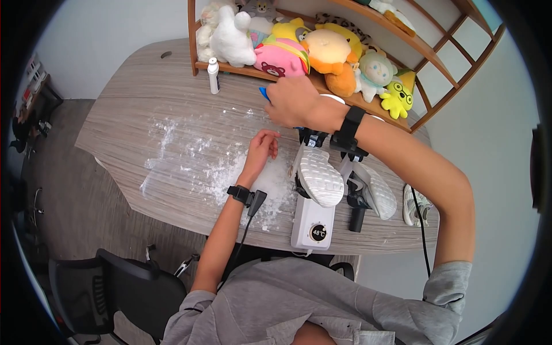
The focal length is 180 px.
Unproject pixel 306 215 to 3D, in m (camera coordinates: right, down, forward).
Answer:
(0.073, 0.114, 0.421)

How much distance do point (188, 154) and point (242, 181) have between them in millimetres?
204

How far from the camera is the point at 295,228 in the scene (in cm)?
46.7

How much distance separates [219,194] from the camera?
46.4cm

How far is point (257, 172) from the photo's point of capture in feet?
1.415

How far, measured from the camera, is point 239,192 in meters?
0.411

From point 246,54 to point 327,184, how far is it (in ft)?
1.541

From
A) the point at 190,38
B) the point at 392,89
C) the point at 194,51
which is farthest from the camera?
the point at 392,89

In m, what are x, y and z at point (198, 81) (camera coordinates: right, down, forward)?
(-0.299, -0.339, 0.571)

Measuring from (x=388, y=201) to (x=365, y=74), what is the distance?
0.551 metres

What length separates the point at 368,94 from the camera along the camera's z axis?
2.047 ft

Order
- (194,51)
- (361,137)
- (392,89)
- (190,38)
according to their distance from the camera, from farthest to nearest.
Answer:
(392,89) → (194,51) → (190,38) → (361,137)

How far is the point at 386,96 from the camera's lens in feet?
2.052

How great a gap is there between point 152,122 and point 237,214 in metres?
0.435

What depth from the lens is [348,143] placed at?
0.224 meters

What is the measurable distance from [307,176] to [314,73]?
52.3 centimetres

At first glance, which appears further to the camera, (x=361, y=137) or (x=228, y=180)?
(x=228, y=180)

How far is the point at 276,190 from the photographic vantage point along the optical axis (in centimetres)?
49.9

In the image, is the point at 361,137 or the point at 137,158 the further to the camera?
the point at 137,158

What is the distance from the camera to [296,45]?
46.3 centimetres

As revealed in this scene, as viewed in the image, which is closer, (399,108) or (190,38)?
(190,38)

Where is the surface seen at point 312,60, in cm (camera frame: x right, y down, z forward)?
(11.9, -36.3, 50.2)

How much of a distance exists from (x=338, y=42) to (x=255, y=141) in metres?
0.475
